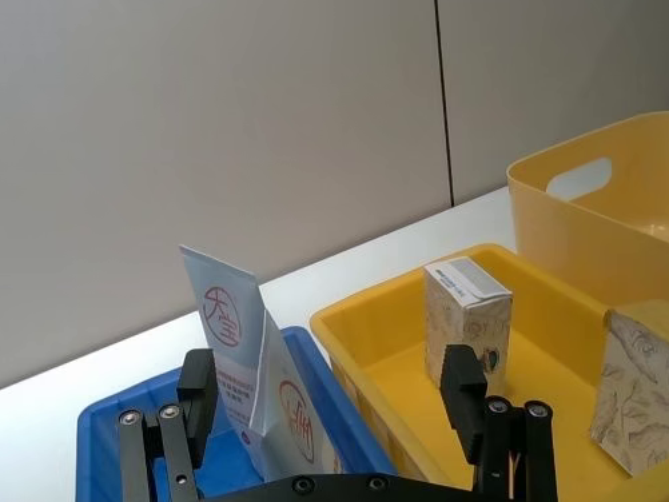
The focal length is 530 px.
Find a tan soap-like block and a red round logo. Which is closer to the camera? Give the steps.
Tan soap-like block: at (468, 305), depth ≈ 32.5 cm
Red round logo: at (219, 306), depth ≈ 27.7 cm
Compare the depths: 27.7 < 32.5
Closer: red round logo
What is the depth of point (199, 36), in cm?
47.7
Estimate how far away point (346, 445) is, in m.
0.319
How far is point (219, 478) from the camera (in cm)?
38.4
